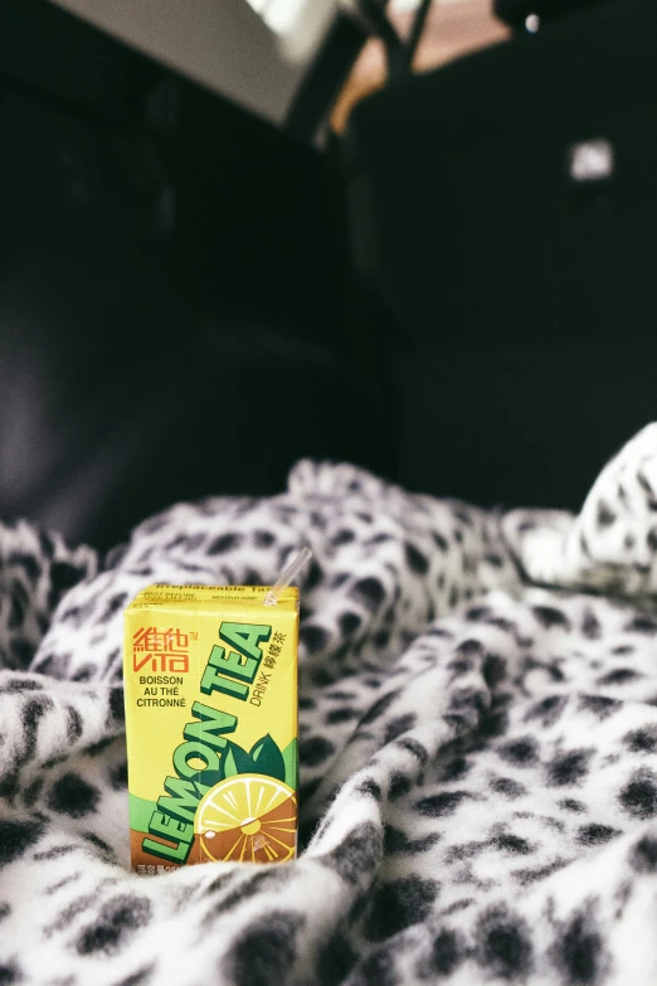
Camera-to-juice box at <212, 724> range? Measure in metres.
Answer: 0.415 m.
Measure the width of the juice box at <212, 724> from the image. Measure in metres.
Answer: 0.064 m.
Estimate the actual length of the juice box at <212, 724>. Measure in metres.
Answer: 0.104 m.
